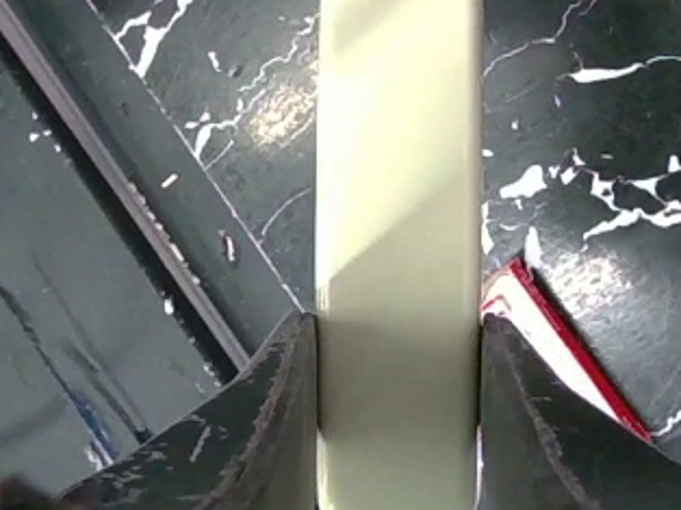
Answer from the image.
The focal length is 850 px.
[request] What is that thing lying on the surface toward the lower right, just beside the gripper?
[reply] It's a flat white item with a bright red edge, partly hidden by the gripper, and I can't tell exactly what it is.
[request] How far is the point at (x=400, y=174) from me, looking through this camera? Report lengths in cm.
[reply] approximately 14.1 centimeters
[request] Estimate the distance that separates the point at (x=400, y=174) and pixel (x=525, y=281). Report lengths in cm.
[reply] approximately 11.8 centimeters
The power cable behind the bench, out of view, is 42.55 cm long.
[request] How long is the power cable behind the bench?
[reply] 42.55 cm
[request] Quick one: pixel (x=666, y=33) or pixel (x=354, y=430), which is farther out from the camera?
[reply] pixel (x=666, y=33)
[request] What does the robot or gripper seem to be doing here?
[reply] It seems to be gripping a long, pale object above a dark surface, either picking it up or moving it.
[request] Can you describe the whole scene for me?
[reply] A long, smooth, pale cream object runs vertically through the middle of the view, with dark, worn gripper fingers on either side of its lower part. Behind it is a dark surface with white, marble-like veins and a red-and-white item to the right. On the left, a diagonal edge separates that surface from a plainer grey-green area.
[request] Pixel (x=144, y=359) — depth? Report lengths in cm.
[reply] approximately 32.0 centimeters
